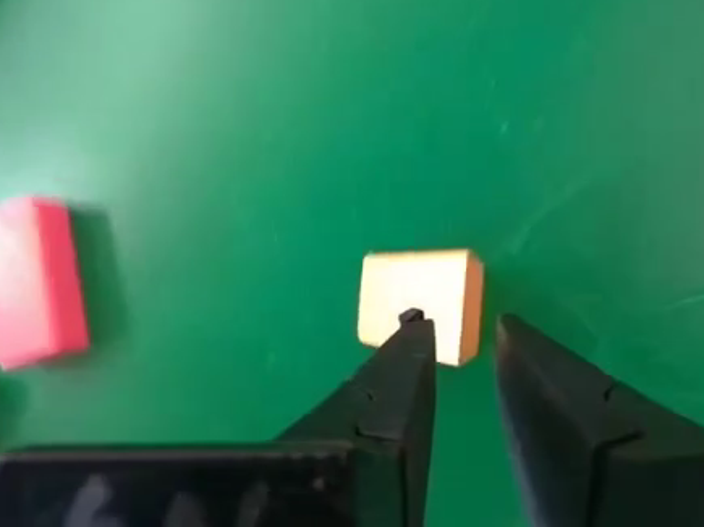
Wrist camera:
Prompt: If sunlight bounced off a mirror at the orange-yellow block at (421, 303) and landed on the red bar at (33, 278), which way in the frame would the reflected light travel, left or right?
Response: left

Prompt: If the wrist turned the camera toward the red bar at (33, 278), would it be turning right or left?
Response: left

